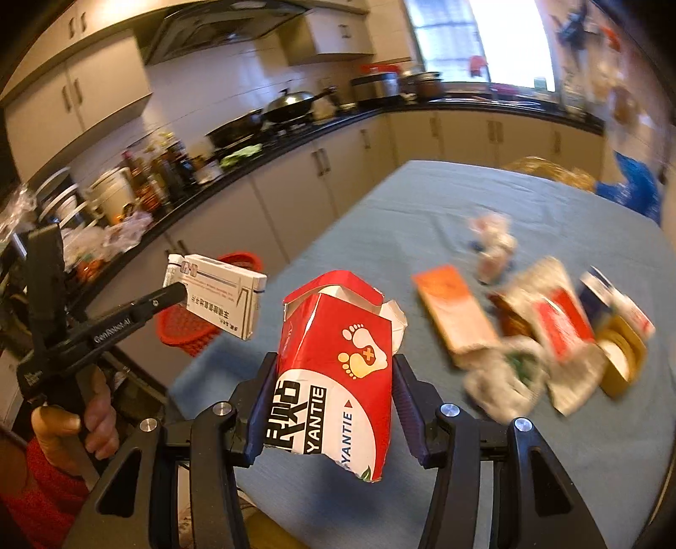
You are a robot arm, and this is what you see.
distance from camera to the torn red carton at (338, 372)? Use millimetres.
Approximately 97mm.
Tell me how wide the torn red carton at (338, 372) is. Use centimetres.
Approximately 4.9cm.
